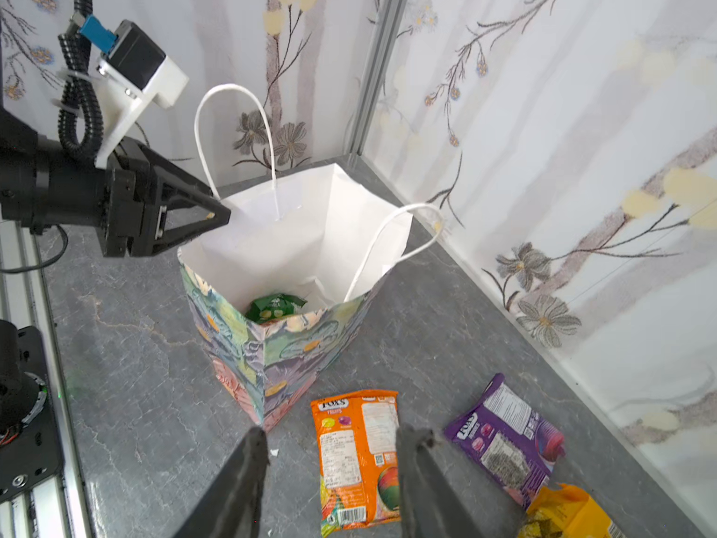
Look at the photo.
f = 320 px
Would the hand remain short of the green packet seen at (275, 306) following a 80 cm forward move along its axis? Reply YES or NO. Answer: NO
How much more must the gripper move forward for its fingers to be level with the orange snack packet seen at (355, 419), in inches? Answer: 9.8 in
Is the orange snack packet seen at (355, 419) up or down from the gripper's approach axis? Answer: down
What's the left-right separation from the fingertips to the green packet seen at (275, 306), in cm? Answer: 7.4 cm to the left
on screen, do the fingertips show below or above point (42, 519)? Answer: above
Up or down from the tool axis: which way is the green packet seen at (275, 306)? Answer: down
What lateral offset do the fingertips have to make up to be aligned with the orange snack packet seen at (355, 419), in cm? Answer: 4.2 cm to the right
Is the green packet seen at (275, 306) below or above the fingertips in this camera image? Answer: above
